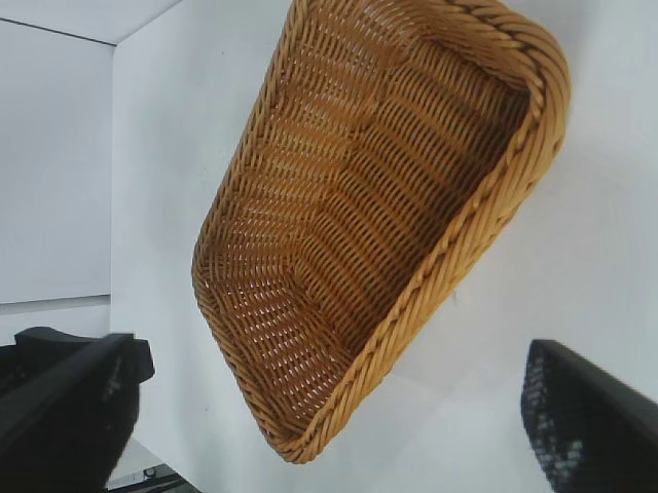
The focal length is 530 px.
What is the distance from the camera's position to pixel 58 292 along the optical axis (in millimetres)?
788

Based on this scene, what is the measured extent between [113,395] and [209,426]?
1.645ft

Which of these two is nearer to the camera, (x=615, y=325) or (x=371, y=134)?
(x=615, y=325)

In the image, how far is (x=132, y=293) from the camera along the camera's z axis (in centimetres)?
72.0

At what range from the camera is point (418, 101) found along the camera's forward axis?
1.102 feet

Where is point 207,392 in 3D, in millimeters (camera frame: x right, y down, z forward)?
(-145, 163, 570)

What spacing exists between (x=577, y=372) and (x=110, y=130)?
844 millimetres

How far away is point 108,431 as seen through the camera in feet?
0.34

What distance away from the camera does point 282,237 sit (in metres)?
0.41

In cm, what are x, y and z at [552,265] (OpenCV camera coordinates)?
(11.5, 1.0, 27.7)

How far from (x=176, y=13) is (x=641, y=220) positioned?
0.58 metres

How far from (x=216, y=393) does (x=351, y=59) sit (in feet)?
1.26

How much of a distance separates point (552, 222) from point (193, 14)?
1.638 ft

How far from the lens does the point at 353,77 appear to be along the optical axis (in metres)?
0.34

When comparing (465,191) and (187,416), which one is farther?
(187,416)

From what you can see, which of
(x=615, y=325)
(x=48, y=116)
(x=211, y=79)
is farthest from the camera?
(x=48, y=116)

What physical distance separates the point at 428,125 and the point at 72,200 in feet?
2.13

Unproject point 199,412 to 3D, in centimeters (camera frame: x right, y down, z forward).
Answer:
(-15.6, 18.8, 58.2)

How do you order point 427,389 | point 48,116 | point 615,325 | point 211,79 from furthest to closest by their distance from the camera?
point 48,116, point 211,79, point 427,389, point 615,325

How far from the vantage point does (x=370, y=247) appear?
0.37 meters

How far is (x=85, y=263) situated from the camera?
805mm

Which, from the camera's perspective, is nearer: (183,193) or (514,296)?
(514,296)

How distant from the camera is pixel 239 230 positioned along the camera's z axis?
384 millimetres
